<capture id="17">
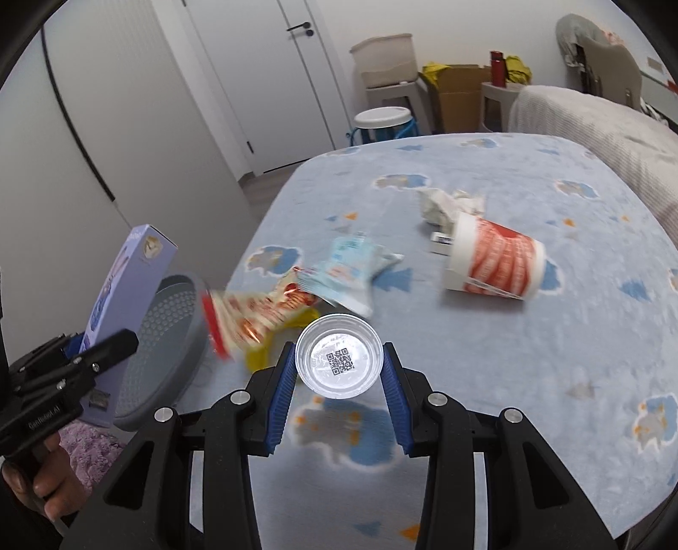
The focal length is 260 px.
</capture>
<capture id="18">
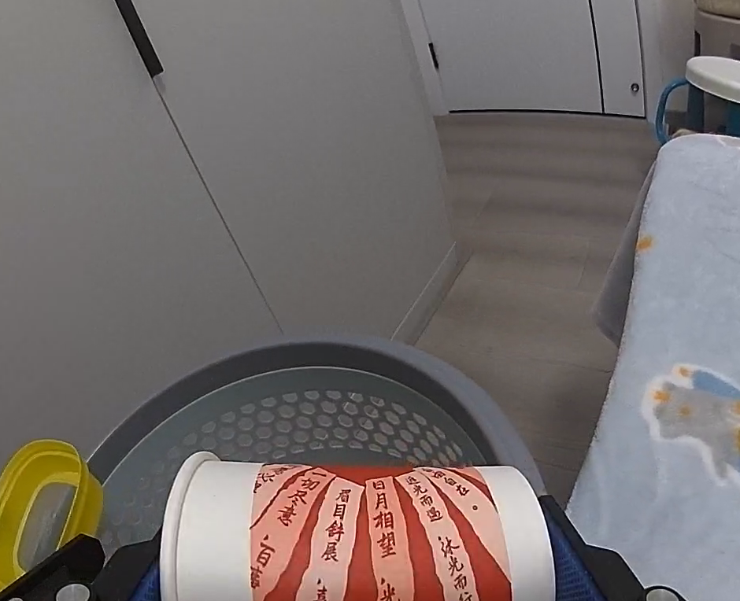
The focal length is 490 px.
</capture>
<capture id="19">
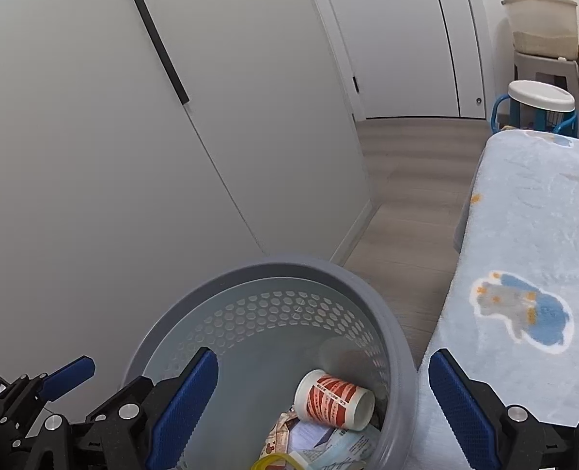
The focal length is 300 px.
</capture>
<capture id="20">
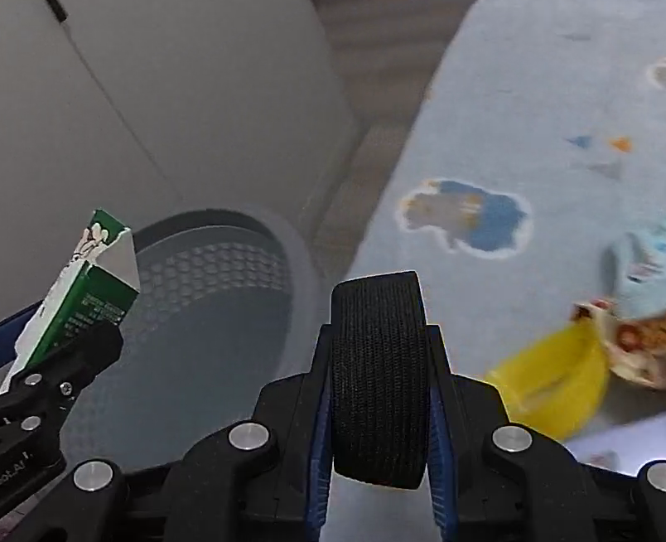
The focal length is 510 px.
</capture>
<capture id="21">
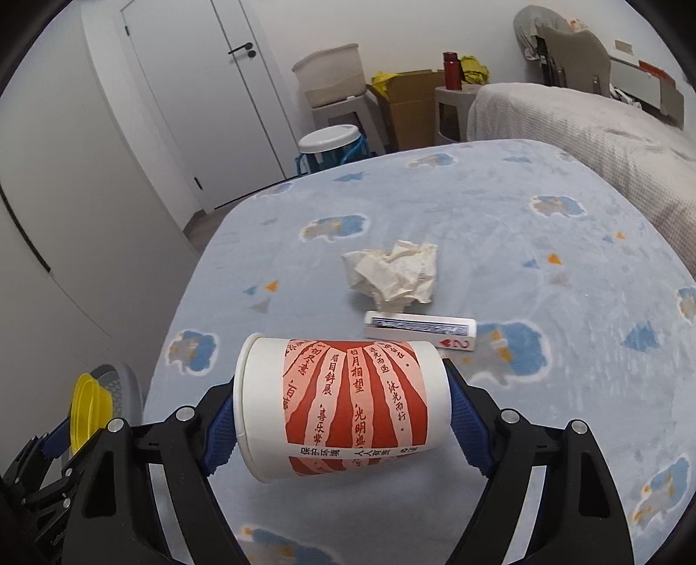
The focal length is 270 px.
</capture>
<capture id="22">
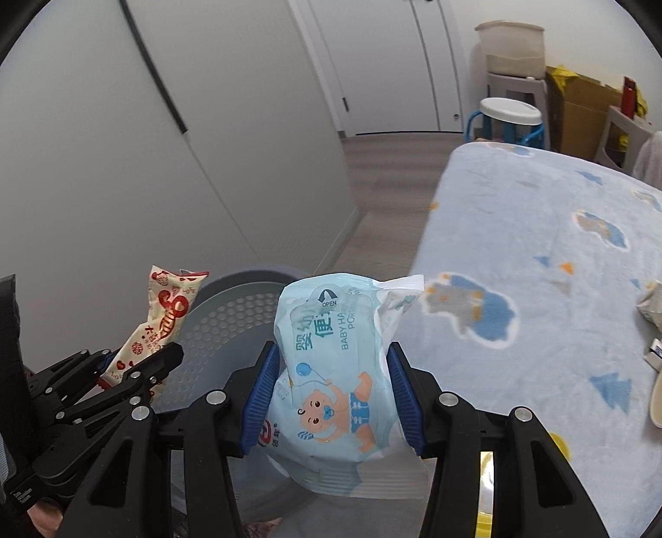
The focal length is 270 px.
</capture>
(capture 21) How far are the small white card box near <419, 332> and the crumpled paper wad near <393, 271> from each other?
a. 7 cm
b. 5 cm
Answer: b. 5 cm
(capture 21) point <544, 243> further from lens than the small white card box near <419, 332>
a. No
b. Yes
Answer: b. Yes
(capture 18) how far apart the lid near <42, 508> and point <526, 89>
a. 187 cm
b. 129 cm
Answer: a. 187 cm
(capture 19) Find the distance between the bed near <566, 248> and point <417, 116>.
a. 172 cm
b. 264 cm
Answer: a. 172 cm
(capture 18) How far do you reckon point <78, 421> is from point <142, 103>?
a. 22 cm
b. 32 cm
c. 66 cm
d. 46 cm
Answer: b. 32 cm
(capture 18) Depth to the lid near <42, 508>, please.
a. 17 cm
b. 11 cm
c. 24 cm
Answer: a. 17 cm
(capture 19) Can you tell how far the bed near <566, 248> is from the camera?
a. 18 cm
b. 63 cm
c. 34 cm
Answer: a. 18 cm
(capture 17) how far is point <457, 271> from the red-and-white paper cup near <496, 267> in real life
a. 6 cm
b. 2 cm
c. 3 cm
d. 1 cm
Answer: c. 3 cm
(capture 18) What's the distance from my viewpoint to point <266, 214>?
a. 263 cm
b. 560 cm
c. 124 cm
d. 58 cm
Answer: d. 58 cm
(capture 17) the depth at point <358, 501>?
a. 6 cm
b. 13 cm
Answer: b. 13 cm
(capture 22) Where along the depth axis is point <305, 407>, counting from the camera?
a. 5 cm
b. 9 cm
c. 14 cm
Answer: b. 9 cm
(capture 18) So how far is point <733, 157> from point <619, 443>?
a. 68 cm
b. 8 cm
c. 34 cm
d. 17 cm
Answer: c. 34 cm
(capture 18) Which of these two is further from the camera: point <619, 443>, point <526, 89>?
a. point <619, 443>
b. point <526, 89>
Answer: b. point <526, 89>
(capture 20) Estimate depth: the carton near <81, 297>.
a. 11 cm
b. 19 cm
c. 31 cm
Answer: b. 19 cm
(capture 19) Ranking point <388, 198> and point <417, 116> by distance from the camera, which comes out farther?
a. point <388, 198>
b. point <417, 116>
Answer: b. point <417, 116>
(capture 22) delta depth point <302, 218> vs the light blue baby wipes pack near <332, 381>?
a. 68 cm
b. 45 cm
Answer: a. 68 cm
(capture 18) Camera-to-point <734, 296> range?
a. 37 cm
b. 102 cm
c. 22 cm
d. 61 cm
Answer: c. 22 cm
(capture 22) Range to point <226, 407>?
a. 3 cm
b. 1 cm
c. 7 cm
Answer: c. 7 cm
